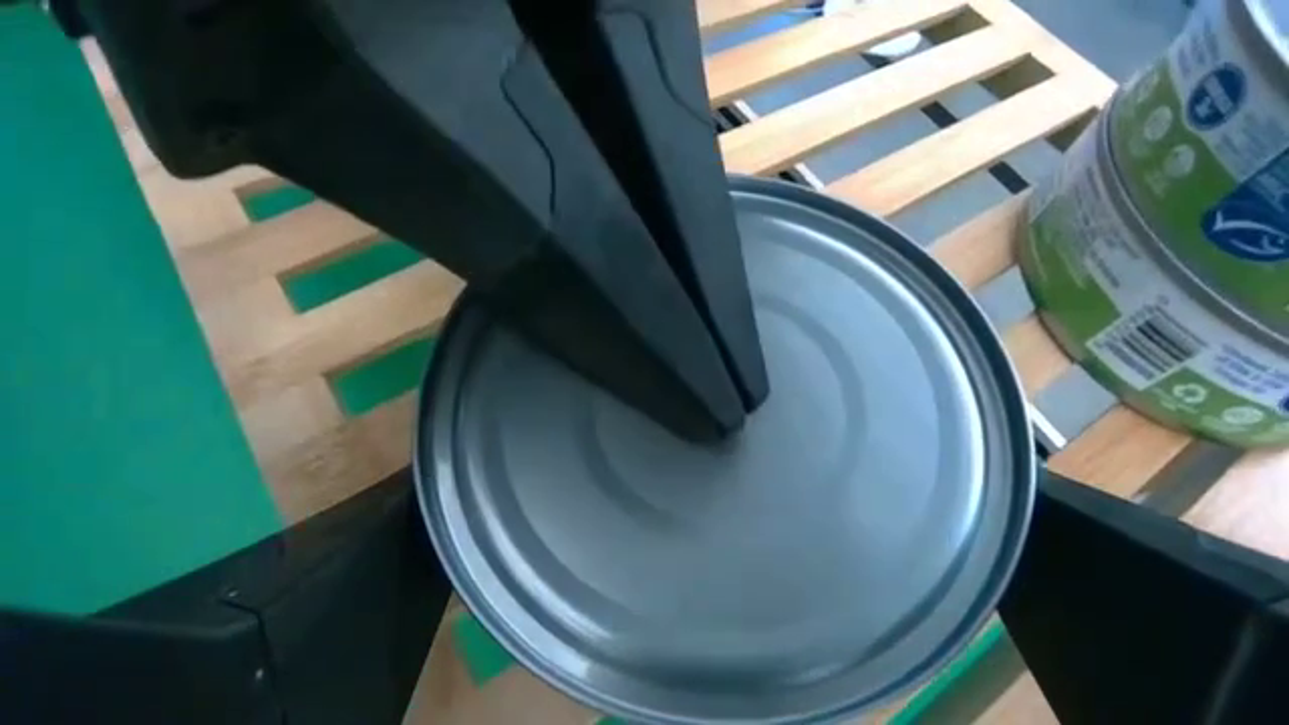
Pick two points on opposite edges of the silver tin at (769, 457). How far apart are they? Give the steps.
True size ≈ 8.2 cm
Edges: (459, 592), (1007, 355)
Size in pixels = √((1007 − 459)² + (592 − 355)²) = 597 px
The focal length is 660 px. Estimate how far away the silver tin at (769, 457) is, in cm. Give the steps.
Depth = focal length × true size / size in pixels = 660 × 8.2 / 597 = 9.1 cm
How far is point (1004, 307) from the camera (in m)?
0.158
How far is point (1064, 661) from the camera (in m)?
0.082
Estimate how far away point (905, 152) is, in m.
0.174
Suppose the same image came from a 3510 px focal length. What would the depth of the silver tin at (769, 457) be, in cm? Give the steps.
Depth = focal length × true size / size in pixels = 3510 × 8.2 / 597 = 48.2 cm
